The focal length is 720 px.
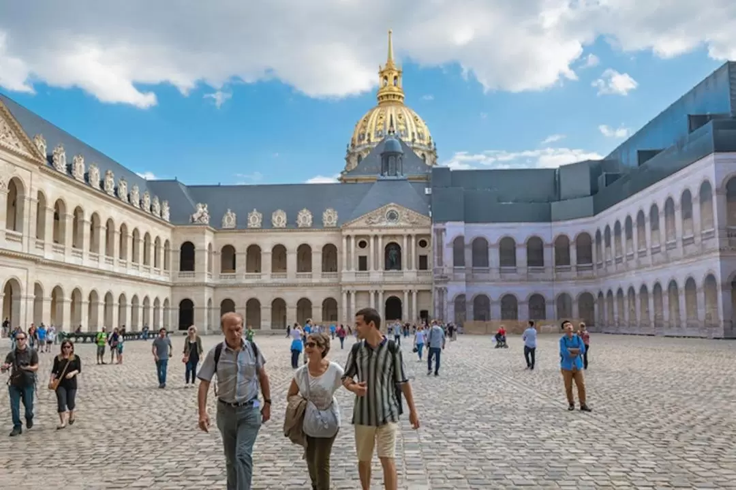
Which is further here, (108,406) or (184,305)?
(184,305)

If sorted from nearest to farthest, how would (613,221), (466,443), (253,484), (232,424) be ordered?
(232,424) < (253,484) < (466,443) < (613,221)

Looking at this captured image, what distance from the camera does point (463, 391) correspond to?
16.3m

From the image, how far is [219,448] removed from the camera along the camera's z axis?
9922mm

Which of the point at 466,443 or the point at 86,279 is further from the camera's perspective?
the point at 86,279

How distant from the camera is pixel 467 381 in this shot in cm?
1852

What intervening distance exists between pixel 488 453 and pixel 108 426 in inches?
252

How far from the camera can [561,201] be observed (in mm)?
68062

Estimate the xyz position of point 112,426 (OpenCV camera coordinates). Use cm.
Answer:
(-419, 299, 1183)

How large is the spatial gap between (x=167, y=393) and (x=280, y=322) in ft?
197

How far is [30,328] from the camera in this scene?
1358 inches

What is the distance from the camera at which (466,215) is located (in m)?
68.0

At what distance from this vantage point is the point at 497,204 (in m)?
68.5

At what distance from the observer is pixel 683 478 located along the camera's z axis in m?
7.84

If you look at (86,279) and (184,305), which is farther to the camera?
(184,305)

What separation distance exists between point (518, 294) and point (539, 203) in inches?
351

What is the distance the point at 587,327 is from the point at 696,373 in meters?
45.3

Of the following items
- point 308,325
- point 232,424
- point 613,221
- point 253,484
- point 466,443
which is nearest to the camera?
point 232,424

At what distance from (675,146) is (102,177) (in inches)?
1661

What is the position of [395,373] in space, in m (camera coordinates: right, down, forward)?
(0.26, 1.20, 6.71)

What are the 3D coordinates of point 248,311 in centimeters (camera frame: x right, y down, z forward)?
(-1261, 704, 7594)

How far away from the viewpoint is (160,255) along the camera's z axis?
6681 cm

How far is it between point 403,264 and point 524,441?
200ft
